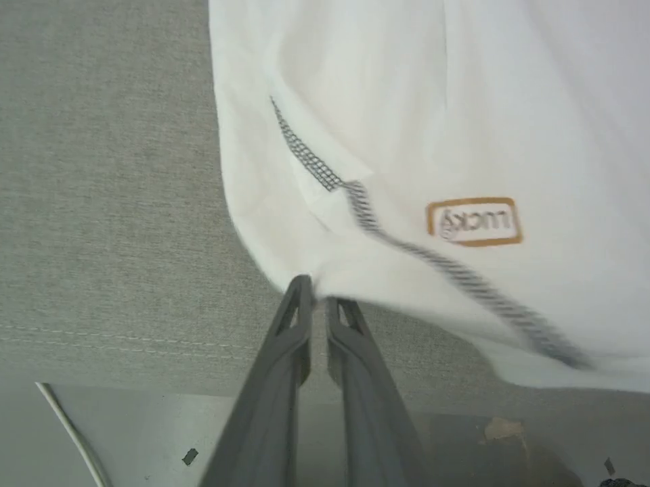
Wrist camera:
### The spot at pixel (45, 135) — depth?
16.1 centimetres

### Tell me the distance from the camera to the spot at pixel (529, 153).
14.3 centimetres

### Range to the spot at pixel (69, 243)?
15.6 centimetres

### How much distance separates the camera from the spot at pixel (485, 184)?
14.0 centimetres

### Let me check the distance from the spot at pixel (69, 243) to the spot at pixel (45, 135).
5.7 centimetres

### Tell me the distance from the camera to the spot at pixel (555, 65).
14.7 centimetres

### How far off is the spot at pixel (229, 136) from whoever took this picture?
14.9 centimetres

